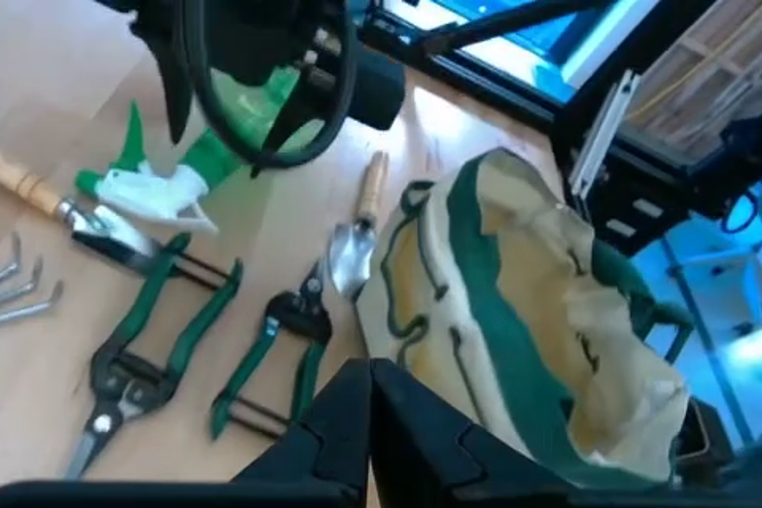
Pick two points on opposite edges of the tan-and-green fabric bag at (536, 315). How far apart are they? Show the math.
Real size ≈ 17.4 cm
Opposite edges: (390, 219), (685, 412)
Apparent size = √((685 - 390)² + (412 - 219)²) = 353 px
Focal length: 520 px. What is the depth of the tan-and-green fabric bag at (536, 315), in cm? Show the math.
Depth = focal length × real size / apparent size = 520 × 17.4 / 353 = 25.6 cm
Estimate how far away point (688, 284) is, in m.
2.42
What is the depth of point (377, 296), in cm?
29.5
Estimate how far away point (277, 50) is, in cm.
22.9
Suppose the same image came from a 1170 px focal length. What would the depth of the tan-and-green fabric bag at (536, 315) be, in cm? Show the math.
Depth = focal length × real size / apparent size = 1170 × 17.4 / 353 = 57.7 cm
